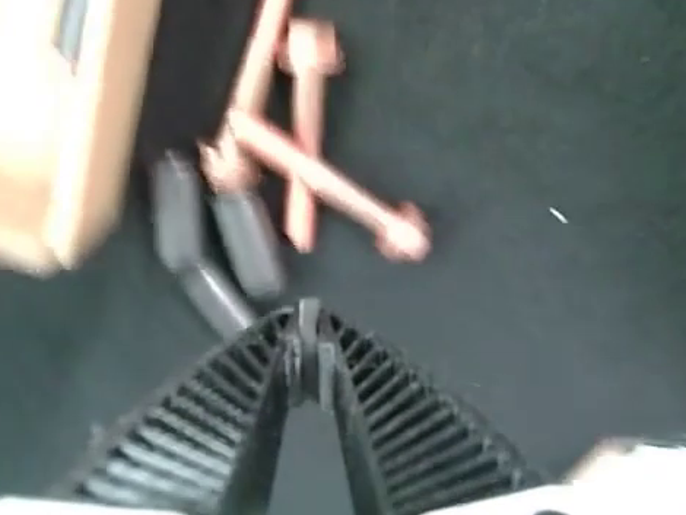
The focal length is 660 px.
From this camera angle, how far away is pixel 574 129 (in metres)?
0.203

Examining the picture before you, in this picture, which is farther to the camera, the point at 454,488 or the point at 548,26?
the point at 548,26

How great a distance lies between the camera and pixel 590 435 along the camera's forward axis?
9.97 inches

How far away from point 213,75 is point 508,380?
5.87 inches

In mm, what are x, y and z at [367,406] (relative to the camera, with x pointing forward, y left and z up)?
(99, -4, -22)

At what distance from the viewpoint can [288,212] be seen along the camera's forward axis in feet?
0.742

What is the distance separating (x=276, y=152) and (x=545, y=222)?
3.61 inches

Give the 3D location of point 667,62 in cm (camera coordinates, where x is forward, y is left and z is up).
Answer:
(19.2, -9.7, 5.9)

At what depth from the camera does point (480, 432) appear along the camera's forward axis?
9.1cm

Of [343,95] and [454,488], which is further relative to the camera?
[343,95]

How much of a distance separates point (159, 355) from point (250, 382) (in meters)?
0.161

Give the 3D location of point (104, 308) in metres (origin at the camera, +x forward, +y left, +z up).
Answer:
(0.249, 0.087, -0.018)

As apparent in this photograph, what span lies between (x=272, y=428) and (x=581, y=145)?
14.5 centimetres

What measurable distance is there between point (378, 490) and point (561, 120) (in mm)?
152

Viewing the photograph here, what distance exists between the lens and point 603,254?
220 millimetres

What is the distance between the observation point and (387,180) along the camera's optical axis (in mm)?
218

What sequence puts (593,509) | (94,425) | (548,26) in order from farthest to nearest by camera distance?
1. (94,425)
2. (548,26)
3. (593,509)

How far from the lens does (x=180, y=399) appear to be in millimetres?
101

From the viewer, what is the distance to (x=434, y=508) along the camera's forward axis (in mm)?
82

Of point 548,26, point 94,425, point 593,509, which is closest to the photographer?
point 593,509

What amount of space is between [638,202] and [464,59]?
7.3 cm

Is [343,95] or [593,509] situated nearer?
[593,509]

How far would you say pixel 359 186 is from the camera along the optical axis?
22.1cm
